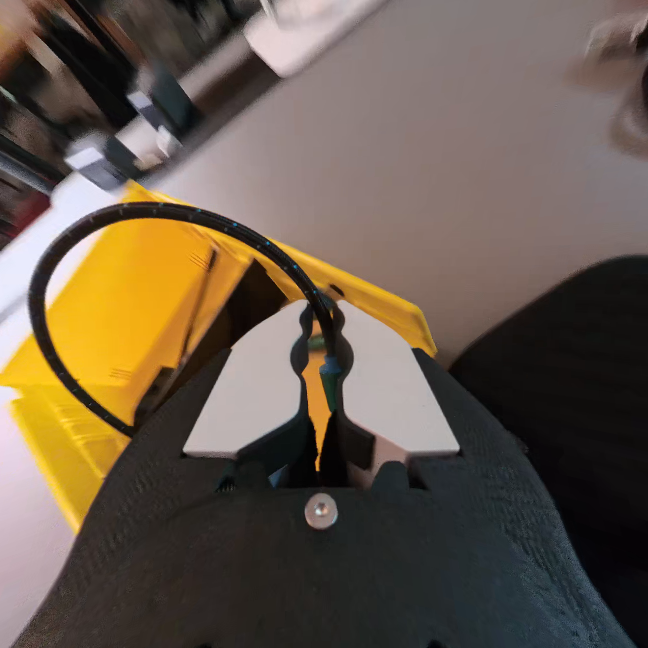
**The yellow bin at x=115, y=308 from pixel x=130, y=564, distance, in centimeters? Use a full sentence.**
Measured point to point, the yellow bin at x=115, y=308 and pixel x=130, y=564 are 30.5 cm apart.

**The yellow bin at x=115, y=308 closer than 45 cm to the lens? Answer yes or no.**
Yes.

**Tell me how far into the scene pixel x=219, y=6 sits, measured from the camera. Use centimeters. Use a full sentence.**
The distance between the lens and pixel x=219, y=6 is 186.3 cm.

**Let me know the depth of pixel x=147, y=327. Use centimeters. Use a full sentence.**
Pixel x=147, y=327 has a depth from the camera of 31.3 cm.

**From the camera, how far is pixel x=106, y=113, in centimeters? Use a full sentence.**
The distance between the lens and pixel x=106, y=113 is 159.7 cm.

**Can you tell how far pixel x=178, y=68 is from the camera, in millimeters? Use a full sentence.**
The distance between the lens and pixel x=178, y=68 is 2022 mm.

